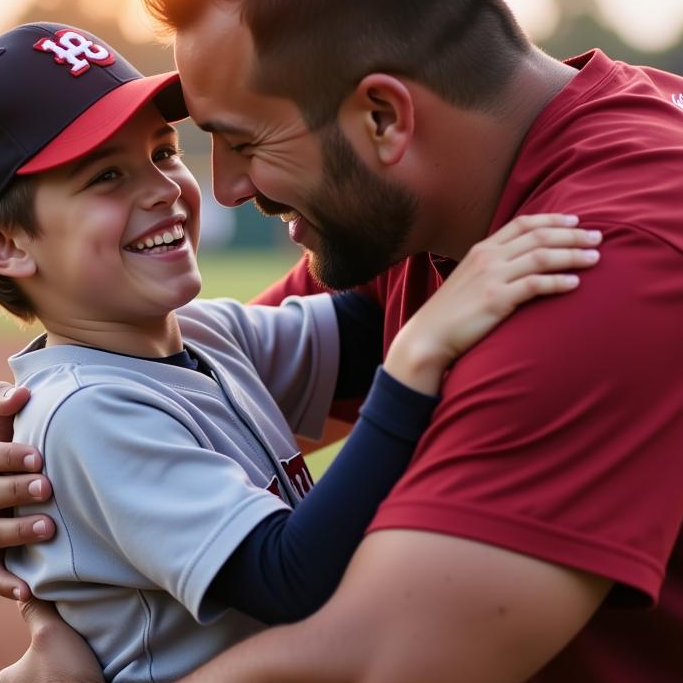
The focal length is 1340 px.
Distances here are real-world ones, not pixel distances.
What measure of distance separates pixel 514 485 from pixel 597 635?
0.39 meters

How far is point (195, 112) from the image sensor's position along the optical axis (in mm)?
2251

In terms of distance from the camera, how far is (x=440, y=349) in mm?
1872

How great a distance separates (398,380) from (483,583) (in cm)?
33

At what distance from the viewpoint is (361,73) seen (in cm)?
209

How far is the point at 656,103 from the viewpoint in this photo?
2.12 m

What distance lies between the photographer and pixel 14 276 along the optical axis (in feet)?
8.16

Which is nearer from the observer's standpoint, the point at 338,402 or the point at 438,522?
the point at 438,522

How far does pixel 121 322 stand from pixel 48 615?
1.78ft

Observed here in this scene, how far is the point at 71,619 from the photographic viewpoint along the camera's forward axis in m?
2.34

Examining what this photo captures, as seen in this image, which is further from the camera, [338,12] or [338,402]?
[338,402]

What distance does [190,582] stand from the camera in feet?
6.61

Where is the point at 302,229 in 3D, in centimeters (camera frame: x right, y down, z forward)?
(-7, -19, 230)

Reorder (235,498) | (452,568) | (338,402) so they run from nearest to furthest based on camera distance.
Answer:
(452,568), (235,498), (338,402)

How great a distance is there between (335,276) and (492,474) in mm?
665

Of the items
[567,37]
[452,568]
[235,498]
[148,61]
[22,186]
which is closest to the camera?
[452,568]

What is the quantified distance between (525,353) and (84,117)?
1.05 meters

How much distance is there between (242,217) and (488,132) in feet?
104

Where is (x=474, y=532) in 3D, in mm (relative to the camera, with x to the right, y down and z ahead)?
(168, 241, 1701)

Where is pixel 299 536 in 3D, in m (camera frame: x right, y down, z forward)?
(-0.06, 0.28, 1.95)

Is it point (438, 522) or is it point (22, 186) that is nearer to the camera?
point (438, 522)

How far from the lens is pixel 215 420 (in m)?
2.42

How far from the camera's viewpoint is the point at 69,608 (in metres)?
2.33
